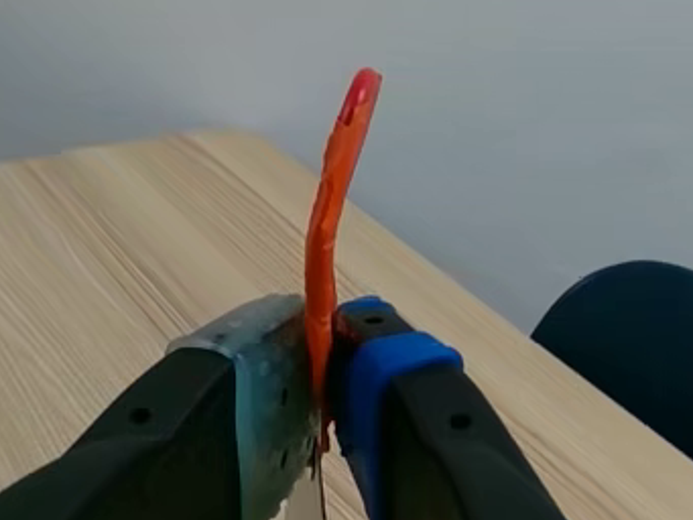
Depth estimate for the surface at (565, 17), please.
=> That's 29.2 inches.
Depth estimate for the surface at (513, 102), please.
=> That's 31.0 inches.
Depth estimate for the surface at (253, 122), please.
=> That's 31.1 inches.
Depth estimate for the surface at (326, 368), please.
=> That's 4.8 inches.
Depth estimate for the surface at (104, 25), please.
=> That's 28.8 inches.
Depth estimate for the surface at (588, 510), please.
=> That's 17.7 inches.
